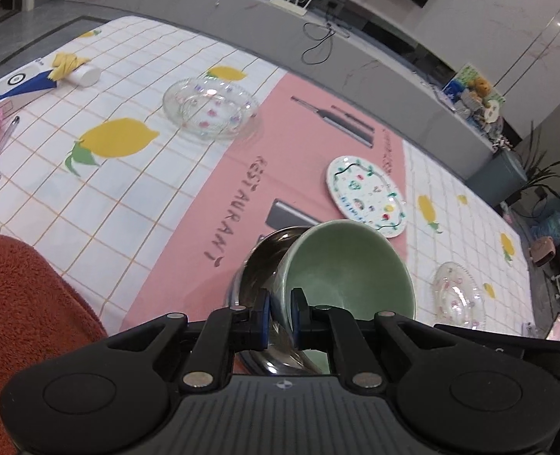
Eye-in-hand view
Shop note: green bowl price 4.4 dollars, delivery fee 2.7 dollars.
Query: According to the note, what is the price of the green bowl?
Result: The green bowl costs 4.4 dollars.
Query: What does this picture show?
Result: A black gripper is holding a pale green bowl over a darker metallic bowl on a table covered with a lemon-print cloth.
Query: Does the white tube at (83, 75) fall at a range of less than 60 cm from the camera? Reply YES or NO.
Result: YES
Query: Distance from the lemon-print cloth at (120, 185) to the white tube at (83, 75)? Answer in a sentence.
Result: Measured in 3D, the distance from the white tube at (83, 75) to the lemon-print cloth at (120, 185) is 20.0 cm.
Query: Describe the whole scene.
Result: A table is covered with a tiled-pattern cloth that has lemons and a pink band, and a black gripper reaches in from the bottom with a pale green bowl. A patterned white plate, clear dishes and some cutlery are laid out around it. A reddish-brown textured fabric is at the left, and various items and a plant are in the background at the right.
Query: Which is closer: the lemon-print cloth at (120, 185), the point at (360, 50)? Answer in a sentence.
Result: Depth-wise, of the lemon-print cloth at (120, 185) and the point at (360, 50), the nearer is the lemon-print cloth.
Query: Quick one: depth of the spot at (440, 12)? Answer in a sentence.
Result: The camera depth at the spot at (440, 12) is 103.4 cm.
